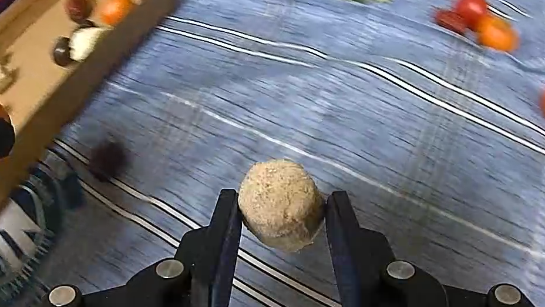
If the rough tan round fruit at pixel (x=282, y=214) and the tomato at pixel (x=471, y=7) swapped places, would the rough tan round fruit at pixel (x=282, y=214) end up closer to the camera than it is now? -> no
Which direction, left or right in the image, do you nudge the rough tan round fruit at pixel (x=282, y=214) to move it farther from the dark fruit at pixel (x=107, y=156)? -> right
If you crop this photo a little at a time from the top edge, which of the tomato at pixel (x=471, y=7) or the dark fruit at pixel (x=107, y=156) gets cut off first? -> the tomato
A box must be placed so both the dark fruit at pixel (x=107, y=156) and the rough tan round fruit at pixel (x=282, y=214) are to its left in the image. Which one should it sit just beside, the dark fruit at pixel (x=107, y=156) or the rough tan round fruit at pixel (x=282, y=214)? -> the rough tan round fruit
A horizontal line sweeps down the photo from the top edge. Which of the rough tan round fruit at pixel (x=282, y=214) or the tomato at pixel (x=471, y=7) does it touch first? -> the tomato
